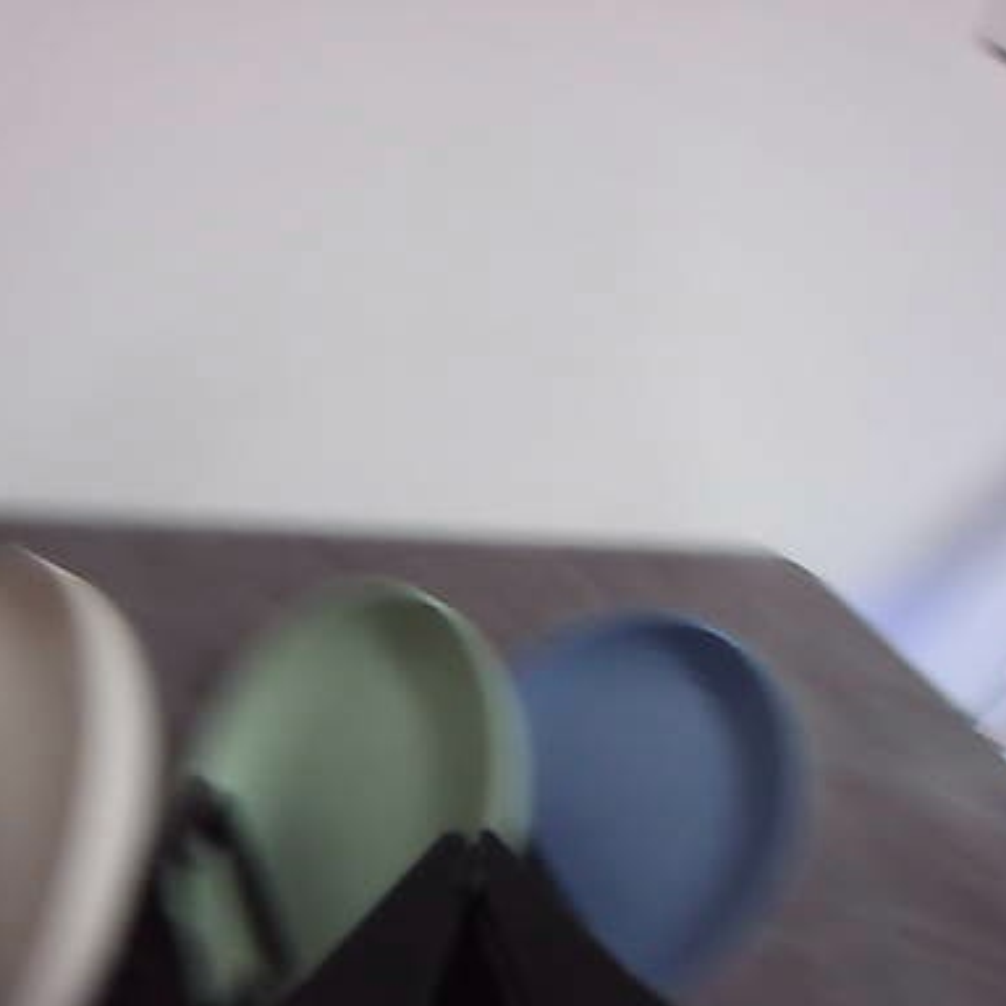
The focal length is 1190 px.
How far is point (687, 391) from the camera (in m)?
0.996
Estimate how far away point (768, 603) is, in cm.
109.3
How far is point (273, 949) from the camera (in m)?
0.463
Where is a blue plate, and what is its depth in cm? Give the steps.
Position in the image: (661, 732)
Edge pixels: (645, 615), (684, 974)
Apparent size = √((684 − 645)² + (974 − 615)²) = 361 px
Physical size ≈ 17.7 cm
Distance = focal length × physical size / apparent size = 1190 × 17.7 / 361 = 58.3 cm
